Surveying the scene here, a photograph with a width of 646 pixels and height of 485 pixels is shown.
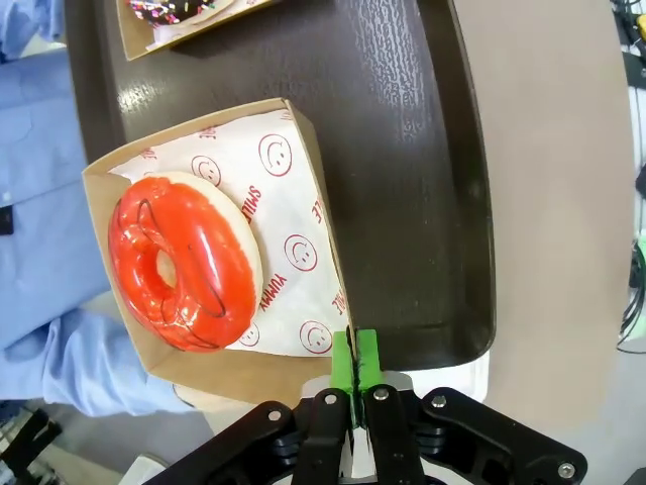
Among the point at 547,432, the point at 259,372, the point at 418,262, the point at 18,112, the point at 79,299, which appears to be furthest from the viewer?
the point at 547,432

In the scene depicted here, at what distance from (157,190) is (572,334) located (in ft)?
1.890

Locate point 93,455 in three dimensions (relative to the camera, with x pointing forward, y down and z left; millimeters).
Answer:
(2842, 2164, 2389)

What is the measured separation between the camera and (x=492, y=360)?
0.499 meters

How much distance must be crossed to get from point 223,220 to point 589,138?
45.8 cm

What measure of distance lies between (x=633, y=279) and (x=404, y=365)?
0.585 m

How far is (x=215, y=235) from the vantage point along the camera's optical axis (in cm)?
14.5

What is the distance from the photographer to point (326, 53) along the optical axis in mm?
222

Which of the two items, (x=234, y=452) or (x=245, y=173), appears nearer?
(x=234, y=452)

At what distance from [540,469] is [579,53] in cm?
48.1

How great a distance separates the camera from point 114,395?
35.4cm

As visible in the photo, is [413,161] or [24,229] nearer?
[413,161]

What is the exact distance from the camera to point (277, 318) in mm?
193

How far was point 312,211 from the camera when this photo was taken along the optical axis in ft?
0.542

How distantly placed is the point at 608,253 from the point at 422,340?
36.3 centimetres

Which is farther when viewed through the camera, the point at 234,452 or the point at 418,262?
the point at 418,262

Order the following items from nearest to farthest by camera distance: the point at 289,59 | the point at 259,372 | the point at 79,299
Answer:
the point at 259,372, the point at 289,59, the point at 79,299

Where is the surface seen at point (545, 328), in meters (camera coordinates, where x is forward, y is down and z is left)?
(0.465, 0.121, -0.332)

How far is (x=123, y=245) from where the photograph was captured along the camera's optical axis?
0.530ft

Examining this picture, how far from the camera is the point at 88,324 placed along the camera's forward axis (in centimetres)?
41.7

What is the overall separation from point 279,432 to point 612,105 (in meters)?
0.517

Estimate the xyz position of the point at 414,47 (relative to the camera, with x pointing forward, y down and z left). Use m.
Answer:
(0.206, -0.128, -0.059)

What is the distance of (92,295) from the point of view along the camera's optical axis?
0.489 m
